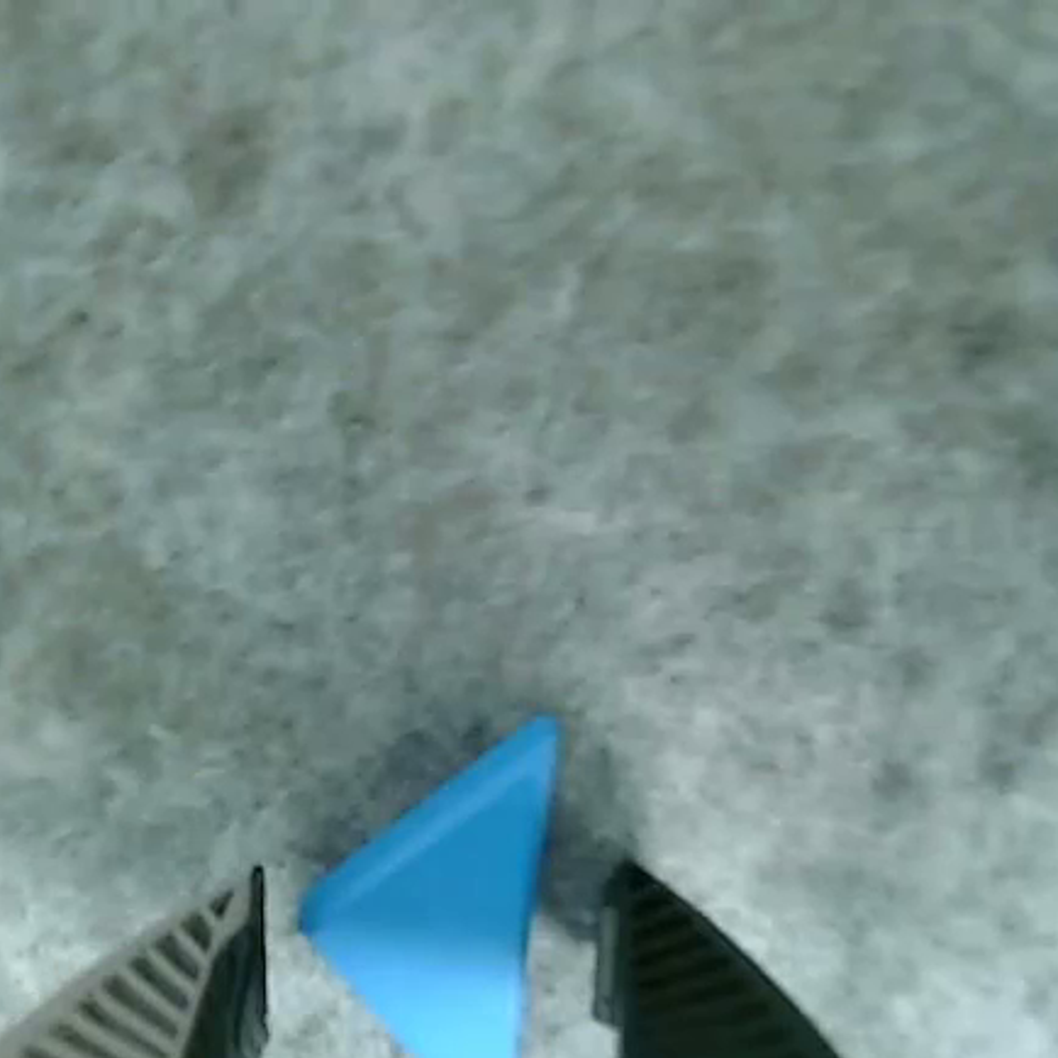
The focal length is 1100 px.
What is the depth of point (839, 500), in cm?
10.5
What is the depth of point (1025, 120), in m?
0.093
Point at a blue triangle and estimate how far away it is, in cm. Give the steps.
Location: (420, 920)
Opposite edges: (306, 901), (528, 929)
Span in the image = √((528 − 306)² + (929 − 901)²) = 224 px
Actual span ≈ 2.4 cm
Depth = focal length × actual span / span in the image = 1100 × 2.4 / 224 = 11.8 cm
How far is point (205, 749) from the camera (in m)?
0.118
